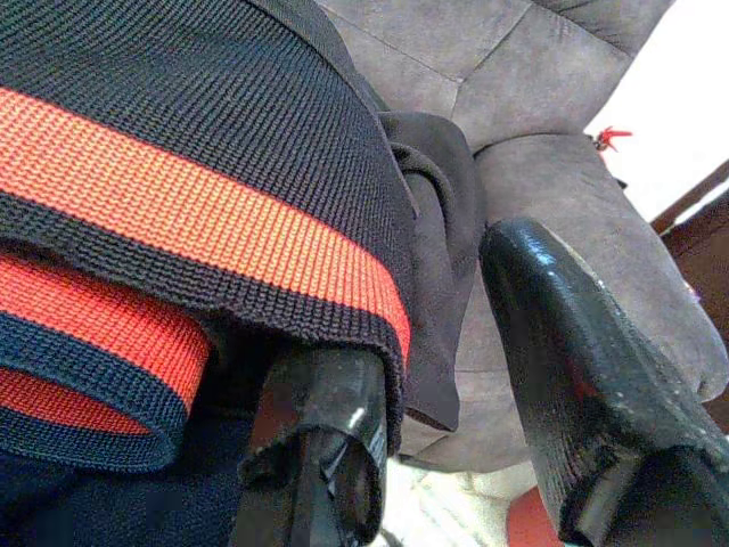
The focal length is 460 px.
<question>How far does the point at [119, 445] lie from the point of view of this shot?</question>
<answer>approx. 0.085m</answer>
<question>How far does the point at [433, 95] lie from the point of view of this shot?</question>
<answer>approx. 0.813m</answer>
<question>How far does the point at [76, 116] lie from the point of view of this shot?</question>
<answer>approx. 0.065m</answer>
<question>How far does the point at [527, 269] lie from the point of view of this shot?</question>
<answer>approx. 0.078m</answer>
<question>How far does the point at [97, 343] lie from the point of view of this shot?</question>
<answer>approx. 0.062m</answer>
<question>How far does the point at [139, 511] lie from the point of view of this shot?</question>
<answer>approx. 0.088m</answer>
